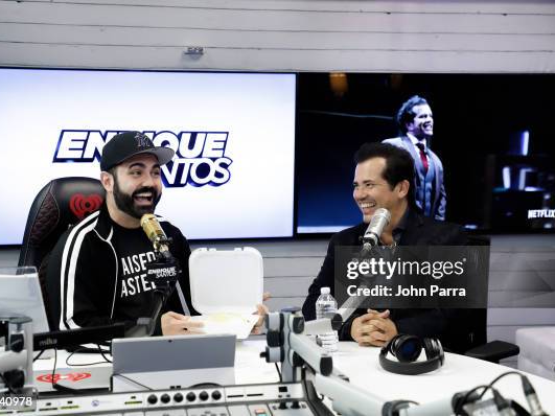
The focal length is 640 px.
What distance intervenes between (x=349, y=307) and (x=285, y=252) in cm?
168

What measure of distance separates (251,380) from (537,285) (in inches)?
130

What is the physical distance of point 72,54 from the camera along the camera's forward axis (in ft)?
13.5

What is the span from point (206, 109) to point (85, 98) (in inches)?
30.4

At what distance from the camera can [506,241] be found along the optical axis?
4.63 meters

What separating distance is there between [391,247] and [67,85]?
2335mm

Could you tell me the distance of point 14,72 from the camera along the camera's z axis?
397 centimetres

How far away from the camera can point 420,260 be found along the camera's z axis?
3.03 m

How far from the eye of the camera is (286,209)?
4.33m

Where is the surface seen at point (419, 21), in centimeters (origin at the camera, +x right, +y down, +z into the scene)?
(99, -131, 445)

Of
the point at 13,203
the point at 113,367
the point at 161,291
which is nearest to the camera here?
the point at 113,367

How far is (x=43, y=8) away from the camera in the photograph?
406cm

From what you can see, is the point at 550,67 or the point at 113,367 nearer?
the point at 113,367

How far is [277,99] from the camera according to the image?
13.9 ft

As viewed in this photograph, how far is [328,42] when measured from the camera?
436cm

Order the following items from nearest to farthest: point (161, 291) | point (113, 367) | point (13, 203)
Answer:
point (113, 367)
point (161, 291)
point (13, 203)

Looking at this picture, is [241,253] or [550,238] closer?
[241,253]

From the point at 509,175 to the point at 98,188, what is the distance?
2872 millimetres

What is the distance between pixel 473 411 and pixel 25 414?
1082mm

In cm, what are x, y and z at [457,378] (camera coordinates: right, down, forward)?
(60, 57, 212)

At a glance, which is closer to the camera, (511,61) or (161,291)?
(161,291)

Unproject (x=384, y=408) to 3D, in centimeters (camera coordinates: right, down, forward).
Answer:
(21, 39, 124)

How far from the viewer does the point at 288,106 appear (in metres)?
4.25
